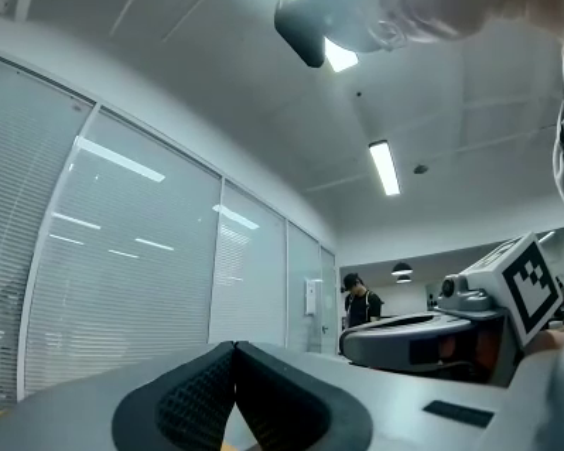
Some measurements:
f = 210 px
Pixel (180, 378) and pixel (352, 143): which of them is farther from the lens?
pixel (352, 143)

Pixel (163, 365) and pixel (327, 153): which of them is farther from the lens?
pixel (327, 153)

Pixel (218, 55) and pixel (161, 341): which of them is farther from the lens?
pixel (218, 55)

Depth reading at pixel (404, 212) (m)? Leave out the unit.
4.51

Calculate the distance from pixel (327, 153) to pixel (161, 341). (in m) Leave out the unit.
3.49

Measure the straight-line distance from pixel (180, 378) to pixel (163, 365). (in m) Leave out the unit.
0.01

Judging from the image, how far is pixel (218, 55) from pixel (404, 212) (m)? Leave out the unit.
4.46

